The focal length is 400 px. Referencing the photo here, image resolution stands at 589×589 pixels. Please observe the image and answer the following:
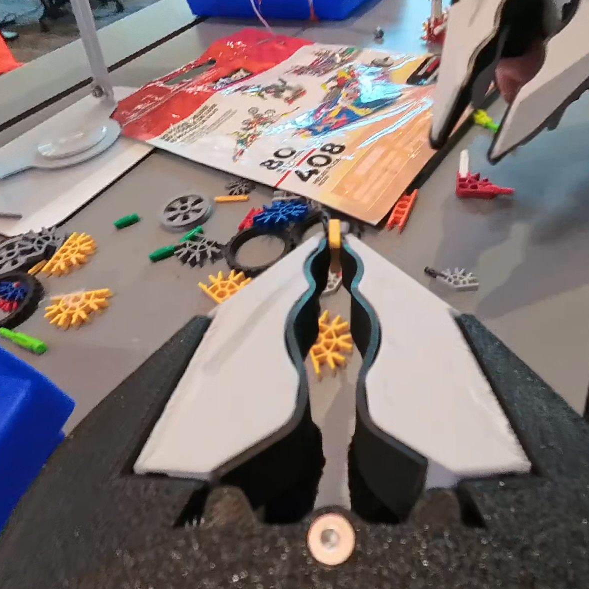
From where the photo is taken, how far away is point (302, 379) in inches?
3.13

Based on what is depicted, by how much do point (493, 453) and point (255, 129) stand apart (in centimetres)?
35.0

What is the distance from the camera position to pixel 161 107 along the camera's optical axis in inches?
16.37

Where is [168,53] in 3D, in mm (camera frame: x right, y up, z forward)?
(-161, 322, 546)

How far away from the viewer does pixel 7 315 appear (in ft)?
0.91

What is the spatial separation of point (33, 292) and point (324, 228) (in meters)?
0.19

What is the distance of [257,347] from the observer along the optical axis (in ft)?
0.29

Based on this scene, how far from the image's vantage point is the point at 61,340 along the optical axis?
0.25 meters

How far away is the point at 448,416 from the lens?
2.73 inches

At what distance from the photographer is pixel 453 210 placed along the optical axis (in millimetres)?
253

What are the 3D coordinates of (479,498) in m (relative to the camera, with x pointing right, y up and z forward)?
(0.028, -0.030, 0.058)

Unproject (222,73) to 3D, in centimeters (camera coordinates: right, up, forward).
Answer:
(-7.4, 24.3, 44.3)

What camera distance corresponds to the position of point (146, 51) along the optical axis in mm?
575

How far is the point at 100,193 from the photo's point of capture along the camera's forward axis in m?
0.35
